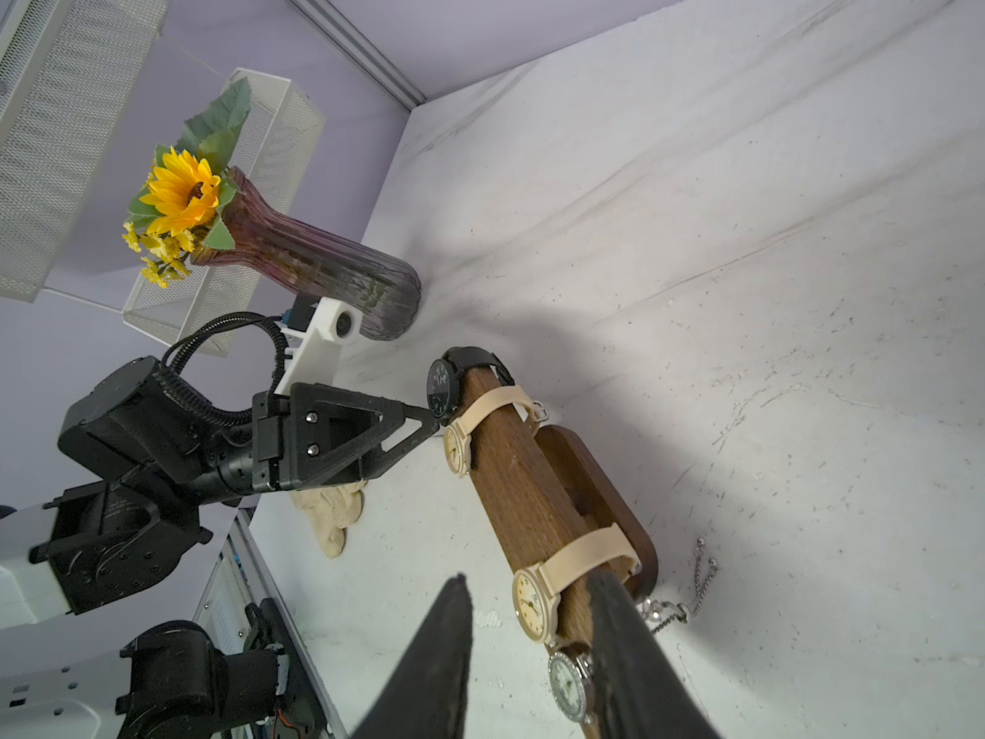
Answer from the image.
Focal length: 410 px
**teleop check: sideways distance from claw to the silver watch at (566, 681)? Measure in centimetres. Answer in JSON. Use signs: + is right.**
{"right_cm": 1.7}

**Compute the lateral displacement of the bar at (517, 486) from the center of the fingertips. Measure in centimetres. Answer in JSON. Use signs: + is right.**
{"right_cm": -0.7}

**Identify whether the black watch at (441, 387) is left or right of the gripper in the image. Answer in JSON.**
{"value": "left"}

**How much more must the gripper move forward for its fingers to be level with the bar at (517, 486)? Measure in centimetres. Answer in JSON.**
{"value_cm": 12.0}

